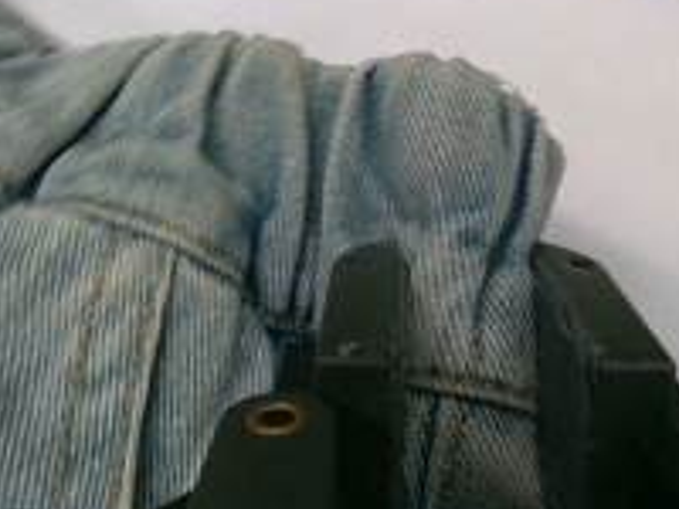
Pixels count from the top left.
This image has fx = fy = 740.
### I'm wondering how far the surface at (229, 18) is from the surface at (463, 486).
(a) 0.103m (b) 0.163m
(b)

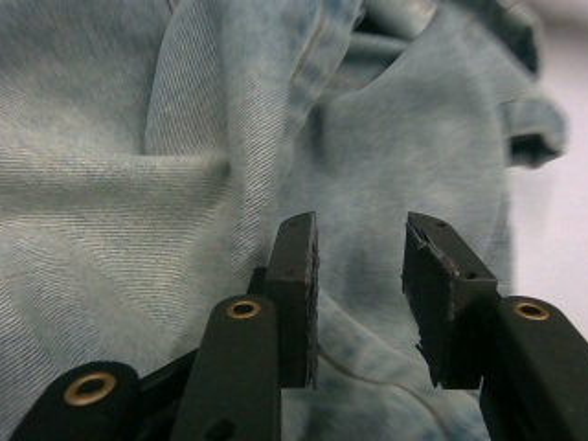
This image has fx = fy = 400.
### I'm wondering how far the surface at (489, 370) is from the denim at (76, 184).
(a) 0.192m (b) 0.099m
(b)

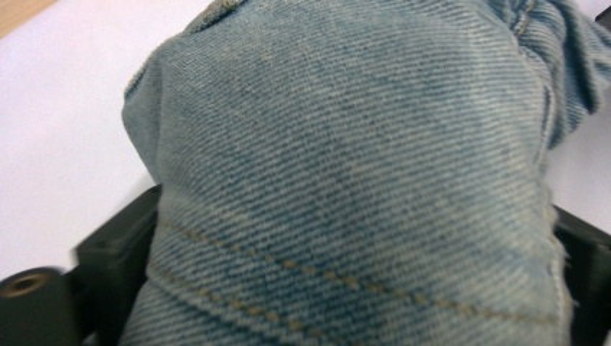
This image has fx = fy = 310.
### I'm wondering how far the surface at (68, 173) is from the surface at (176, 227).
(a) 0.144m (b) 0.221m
(a)

